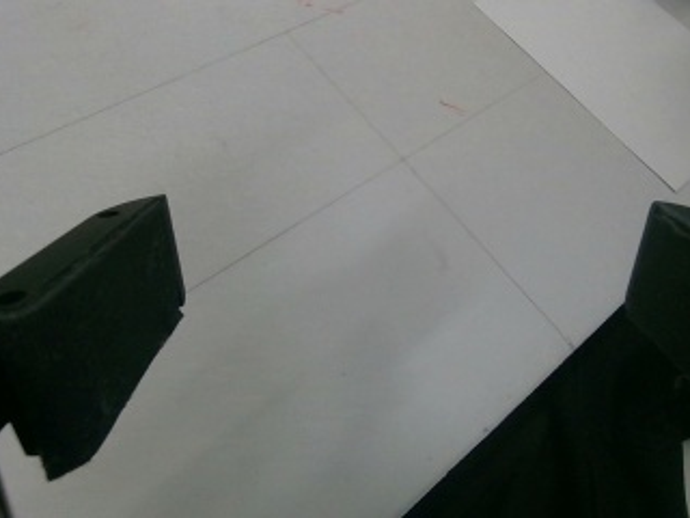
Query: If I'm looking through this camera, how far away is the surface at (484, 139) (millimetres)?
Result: Around 219 mm
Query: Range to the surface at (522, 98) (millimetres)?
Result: Around 231 mm
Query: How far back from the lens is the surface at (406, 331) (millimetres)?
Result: Around 178 mm
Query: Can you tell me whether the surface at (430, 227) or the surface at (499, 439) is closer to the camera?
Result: The surface at (499, 439)
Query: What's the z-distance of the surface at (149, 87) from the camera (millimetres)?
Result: Around 214 mm
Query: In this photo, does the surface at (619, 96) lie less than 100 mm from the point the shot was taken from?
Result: No
